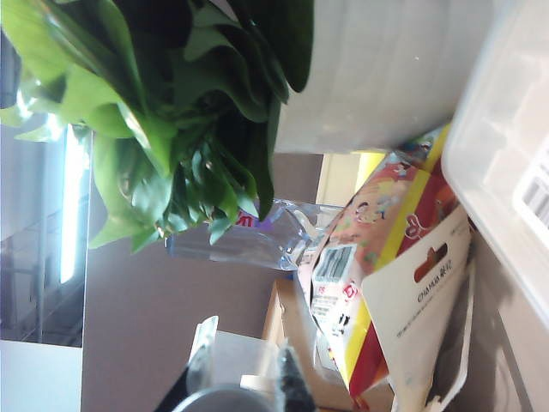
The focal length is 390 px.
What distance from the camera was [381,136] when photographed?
0.823 ft

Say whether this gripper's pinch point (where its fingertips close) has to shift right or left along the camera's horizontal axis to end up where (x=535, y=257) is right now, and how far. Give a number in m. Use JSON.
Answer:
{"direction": "right", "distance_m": 0.101}

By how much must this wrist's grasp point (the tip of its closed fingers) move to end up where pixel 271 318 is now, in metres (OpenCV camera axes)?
(-0.001, 0.104, 0.392)

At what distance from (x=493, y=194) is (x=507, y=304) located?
0.076 m

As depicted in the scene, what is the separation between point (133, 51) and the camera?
130 millimetres

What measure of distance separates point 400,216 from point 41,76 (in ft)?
0.599

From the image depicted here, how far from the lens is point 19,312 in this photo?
3.466m

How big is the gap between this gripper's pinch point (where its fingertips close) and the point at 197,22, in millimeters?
106

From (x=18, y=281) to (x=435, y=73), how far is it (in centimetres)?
406.2

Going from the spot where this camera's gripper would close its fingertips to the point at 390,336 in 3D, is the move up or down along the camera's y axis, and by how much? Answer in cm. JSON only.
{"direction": "down", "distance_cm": 2.4}

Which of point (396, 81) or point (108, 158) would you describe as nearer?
point (108, 158)

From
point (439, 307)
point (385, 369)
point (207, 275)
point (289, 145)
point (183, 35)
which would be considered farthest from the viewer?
point (207, 275)

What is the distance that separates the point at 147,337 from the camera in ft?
1.757

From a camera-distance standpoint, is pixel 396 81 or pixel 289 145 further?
pixel 289 145

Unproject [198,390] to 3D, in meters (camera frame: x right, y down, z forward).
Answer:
(-0.017, 0.039, 0.083)

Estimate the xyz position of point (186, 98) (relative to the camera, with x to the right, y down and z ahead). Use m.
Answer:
(-0.036, -0.041, 0.150)

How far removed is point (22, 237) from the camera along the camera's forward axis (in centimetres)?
342.7

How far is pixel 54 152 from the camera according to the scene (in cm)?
372.7

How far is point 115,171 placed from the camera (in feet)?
0.646

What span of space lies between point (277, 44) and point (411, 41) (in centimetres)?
9.2

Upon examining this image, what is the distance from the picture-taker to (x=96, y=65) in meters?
0.136

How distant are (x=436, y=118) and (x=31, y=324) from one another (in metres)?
4.323

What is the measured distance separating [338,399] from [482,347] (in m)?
0.128

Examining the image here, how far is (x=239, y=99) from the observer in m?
0.162

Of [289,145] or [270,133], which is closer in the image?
[270,133]

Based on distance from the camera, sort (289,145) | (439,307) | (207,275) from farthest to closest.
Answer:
(207,275) → (289,145) → (439,307)

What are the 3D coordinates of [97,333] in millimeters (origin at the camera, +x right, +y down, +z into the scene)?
(-244, 173, 527)
